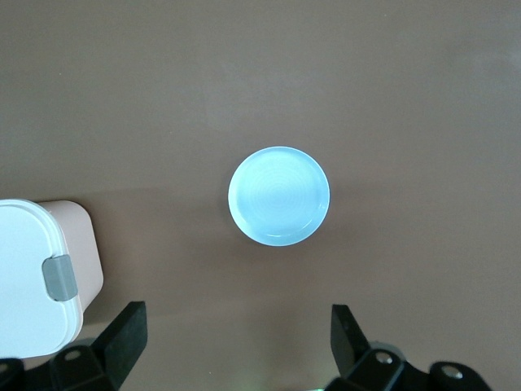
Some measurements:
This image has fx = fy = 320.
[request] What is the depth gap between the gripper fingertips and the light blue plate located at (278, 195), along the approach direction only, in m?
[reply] approximately 0.43 m
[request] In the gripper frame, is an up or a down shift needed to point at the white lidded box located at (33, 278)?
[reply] down
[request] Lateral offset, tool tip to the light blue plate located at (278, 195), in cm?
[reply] right 4 cm
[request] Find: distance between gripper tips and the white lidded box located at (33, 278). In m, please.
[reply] approximately 0.42 m
